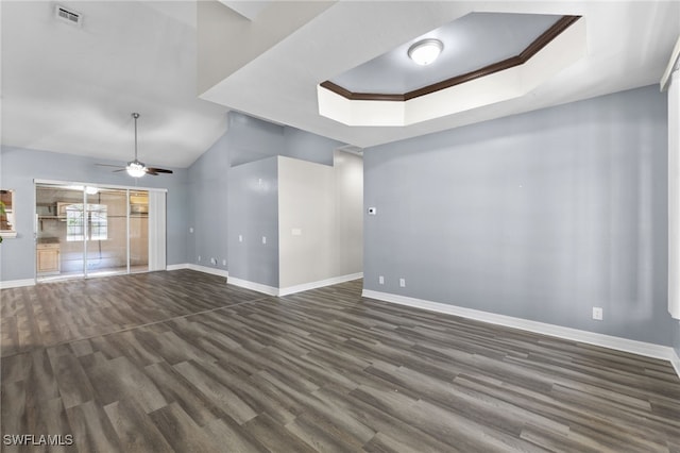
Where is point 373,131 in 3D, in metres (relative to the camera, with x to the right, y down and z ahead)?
(0.52, -1.49, 4.42)

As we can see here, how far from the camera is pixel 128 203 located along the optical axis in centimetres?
829

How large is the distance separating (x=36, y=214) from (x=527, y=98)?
1004 centimetres

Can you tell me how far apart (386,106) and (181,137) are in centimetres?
612

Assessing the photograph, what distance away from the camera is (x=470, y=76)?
11.5ft

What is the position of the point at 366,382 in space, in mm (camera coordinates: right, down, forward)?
(229, 1371, 2488)

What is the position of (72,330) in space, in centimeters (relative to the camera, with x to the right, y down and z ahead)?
(-360, 139, 380)

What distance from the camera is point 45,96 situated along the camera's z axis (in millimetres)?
5227

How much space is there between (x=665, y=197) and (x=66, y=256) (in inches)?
452

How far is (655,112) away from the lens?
9.56ft

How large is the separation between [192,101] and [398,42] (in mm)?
5582

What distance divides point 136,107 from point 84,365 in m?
5.39

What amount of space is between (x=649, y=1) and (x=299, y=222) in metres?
5.13

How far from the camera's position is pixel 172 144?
25.8ft

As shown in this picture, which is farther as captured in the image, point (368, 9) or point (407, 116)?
point (407, 116)

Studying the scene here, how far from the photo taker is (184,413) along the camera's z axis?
6.87 feet

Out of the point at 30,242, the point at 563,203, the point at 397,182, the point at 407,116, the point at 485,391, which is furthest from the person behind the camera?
the point at 30,242

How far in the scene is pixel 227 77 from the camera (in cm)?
283

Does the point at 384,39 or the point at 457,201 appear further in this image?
the point at 457,201

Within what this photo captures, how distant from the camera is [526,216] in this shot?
366cm

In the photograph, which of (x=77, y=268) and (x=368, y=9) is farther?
(x=77, y=268)

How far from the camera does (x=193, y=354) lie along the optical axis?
120 inches

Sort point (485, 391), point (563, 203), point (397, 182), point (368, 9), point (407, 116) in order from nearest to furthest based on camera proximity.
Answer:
1. point (368, 9)
2. point (485, 391)
3. point (563, 203)
4. point (407, 116)
5. point (397, 182)
